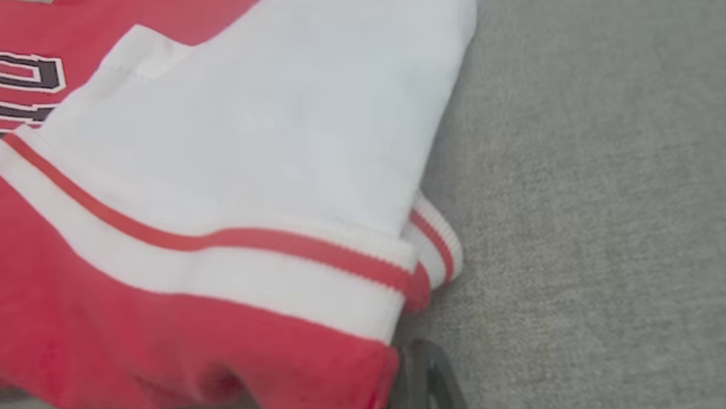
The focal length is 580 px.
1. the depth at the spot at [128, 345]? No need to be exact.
11 cm
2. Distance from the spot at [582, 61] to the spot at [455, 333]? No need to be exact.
8 cm
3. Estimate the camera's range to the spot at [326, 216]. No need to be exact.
10 cm
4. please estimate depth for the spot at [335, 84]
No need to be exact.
14 cm
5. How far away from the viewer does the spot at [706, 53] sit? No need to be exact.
14 cm
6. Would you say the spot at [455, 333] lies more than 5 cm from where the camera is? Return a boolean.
true
